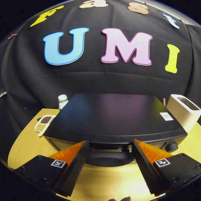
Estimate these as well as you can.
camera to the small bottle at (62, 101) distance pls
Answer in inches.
14.1
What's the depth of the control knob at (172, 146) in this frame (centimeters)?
13.2
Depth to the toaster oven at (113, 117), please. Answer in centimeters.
20.4
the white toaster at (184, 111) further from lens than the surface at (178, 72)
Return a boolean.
false
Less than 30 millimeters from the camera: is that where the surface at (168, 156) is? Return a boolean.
false
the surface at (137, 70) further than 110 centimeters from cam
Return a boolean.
false
